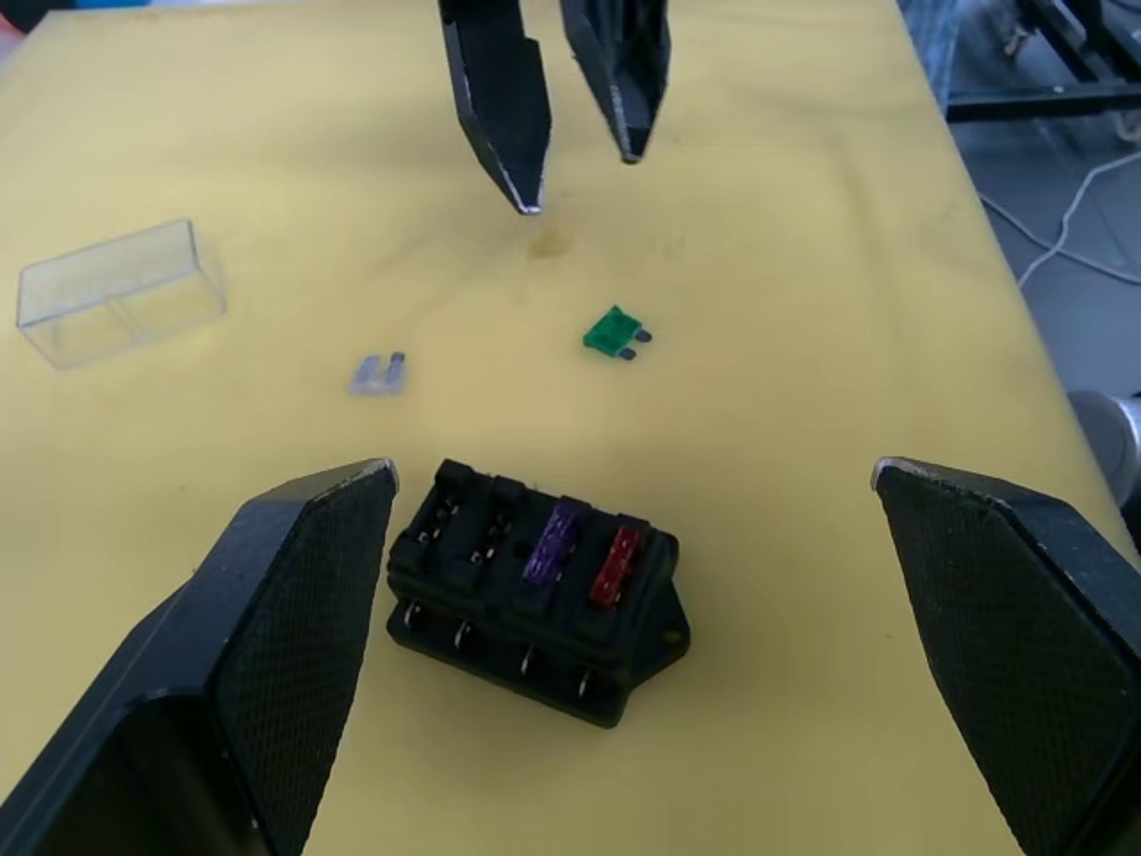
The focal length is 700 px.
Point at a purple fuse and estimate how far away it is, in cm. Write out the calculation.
Position in the image: (557, 539)
Edge pixels: (535, 583), (573, 506)
Size in the image = √((573 - 535)² + (583 - 506)²) = 86 px
True size ≈ 2.0 cm
Distance from the camera = focal length · true size / size in the image = 700 · 2.0 / 86 = 16.3 cm
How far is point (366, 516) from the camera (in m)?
0.093
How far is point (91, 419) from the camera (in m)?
0.236
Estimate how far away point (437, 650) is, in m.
0.169
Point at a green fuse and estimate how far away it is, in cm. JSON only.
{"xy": [612, 337], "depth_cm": 23.5}
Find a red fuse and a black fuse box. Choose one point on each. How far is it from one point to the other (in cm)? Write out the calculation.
Red fuse: at (619, 562), depth ≈ 15.3 cm
Black fuse box: at (541, 592), depth ≈ 15.3 cm
Gap in the image plane ≈ 1.8 cm
Depth gap = 15.3 - 15.3 = 0.0 cm
Total distance = √(gap in the image plane² + depth gap²) = √(1.8² + 0.0²) = 1.8 cm
